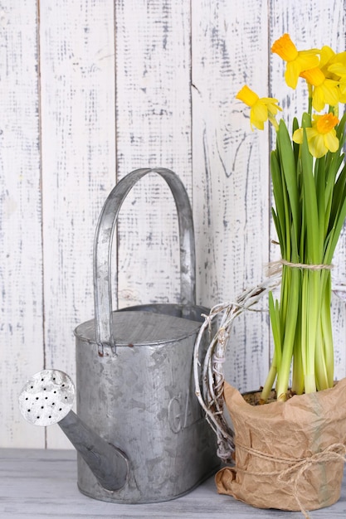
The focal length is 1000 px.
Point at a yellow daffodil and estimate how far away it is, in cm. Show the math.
Location: (294, 59)
Endpoints: (279, 38), (303, 70)
Size in the image = √((303 − 279)² + (70 − 38)²) = 40 px
Physical size ≈ 3.8 cm
Distance from the camera = focal length × physical size / size in the image = 1000 × 3.8 / 40 = 95.0 cm
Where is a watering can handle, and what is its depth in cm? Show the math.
Location: (107, 247)
Endpoints: (99, 353), (172, 172)
Size in the image = √((172 − 99)² + (353 − 172)²) = 195 px
Physical size ≈ 19.7 cm
Distance from the camera = focal length × physical size / size in the image = 1000 × 19.7 / 195 = 101.0 cm
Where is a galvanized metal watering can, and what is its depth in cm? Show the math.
Location: (134, 380)
Endpoints: (126, 502), (143, 171)
Size in the image = √((143 − 126)² + (502 − 171)²) = 331 px
Physical size ≈ 34.4 cm
Distance from the camera = focal length × physical size / size in the image = 1000 × 34.4 / 331 = 103.9 cm
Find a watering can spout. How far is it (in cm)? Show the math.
Location: (58, 410)
Endpoints: (30, 379), (124, 484)
Size in the image = √((124 − 30)² + (484 − 379)²) = 141 px
Physical size ≈ 13.5 cm
Distance from the camera = focal length × physical size / size in the image = 1000 × 13.5 / 141 = 95.7 cm
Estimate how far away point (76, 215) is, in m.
1.218
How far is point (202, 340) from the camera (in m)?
1.095
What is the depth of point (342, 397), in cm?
100.2
